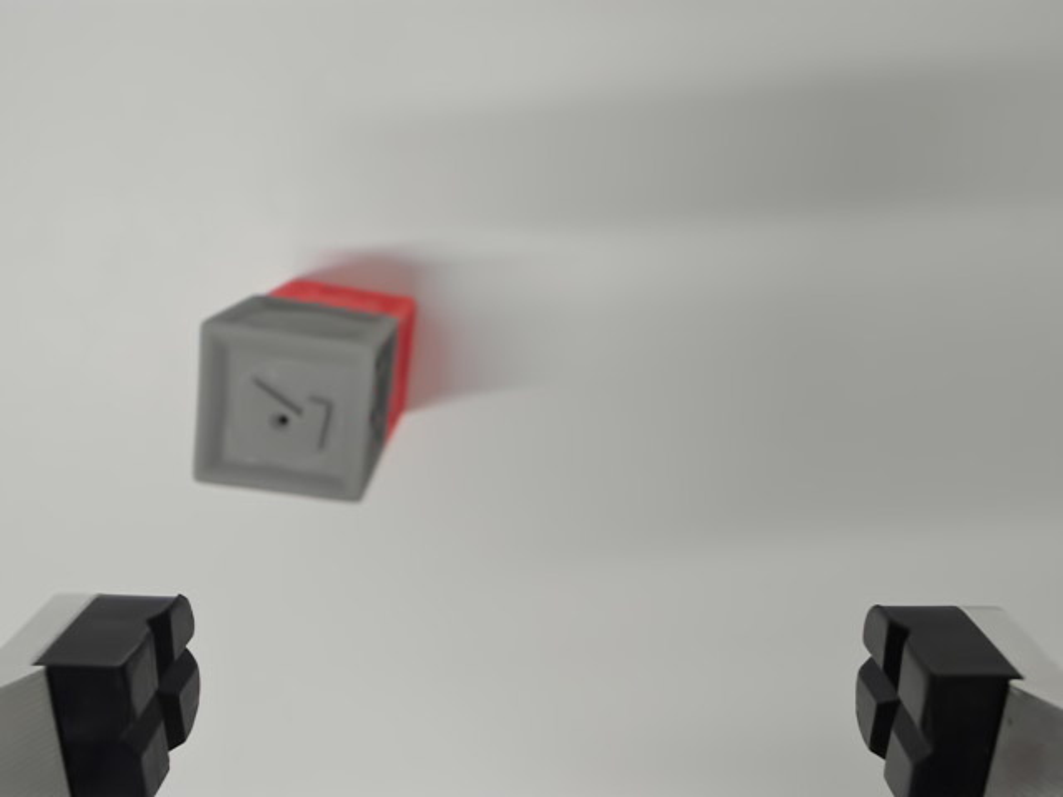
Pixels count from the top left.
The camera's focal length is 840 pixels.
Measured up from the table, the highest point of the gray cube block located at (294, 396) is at 0.106 m.
